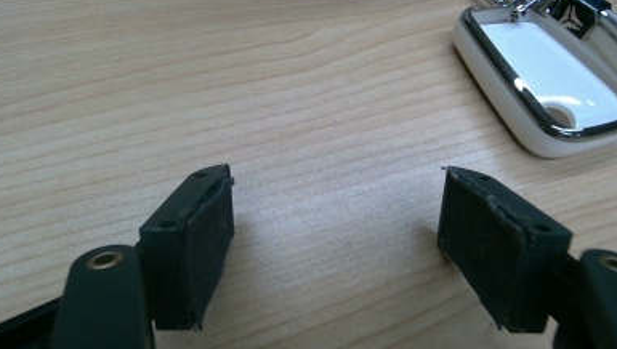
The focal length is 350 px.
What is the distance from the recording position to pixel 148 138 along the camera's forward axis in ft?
0.404

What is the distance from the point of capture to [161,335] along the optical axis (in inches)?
3.50

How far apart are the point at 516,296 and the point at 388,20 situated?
131mm

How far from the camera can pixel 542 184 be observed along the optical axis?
116 mm

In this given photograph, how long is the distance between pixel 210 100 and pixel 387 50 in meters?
0.076

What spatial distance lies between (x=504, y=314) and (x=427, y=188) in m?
0.052

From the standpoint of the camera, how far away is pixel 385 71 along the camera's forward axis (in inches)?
5.56

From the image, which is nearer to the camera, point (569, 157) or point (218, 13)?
point (569, 157)

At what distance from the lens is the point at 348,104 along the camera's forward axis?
13.2 centimetres

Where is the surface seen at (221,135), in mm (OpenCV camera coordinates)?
(-31, -14, 124)

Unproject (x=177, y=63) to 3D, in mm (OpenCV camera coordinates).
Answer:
(-54, -46, 142)

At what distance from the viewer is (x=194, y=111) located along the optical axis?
0.129 m

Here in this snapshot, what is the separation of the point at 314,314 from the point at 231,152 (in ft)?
0.196

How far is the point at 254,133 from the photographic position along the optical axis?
125 mm

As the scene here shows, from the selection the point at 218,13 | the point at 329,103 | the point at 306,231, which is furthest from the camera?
the point at 218,13

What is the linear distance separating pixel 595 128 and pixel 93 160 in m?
0.166

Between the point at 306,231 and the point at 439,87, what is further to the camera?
the point at 439,87

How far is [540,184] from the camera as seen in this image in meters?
0.116

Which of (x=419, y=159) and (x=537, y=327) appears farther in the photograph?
(x=419, y=159)

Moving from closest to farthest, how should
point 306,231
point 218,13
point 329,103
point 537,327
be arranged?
point 537,327 < point 306,231 < point 329,103 < point 218,13

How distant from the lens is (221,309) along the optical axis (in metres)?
0.095

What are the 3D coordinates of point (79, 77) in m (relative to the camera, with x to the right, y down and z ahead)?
(-0.092, -0.039, 0.137)

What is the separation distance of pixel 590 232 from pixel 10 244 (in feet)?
0.581
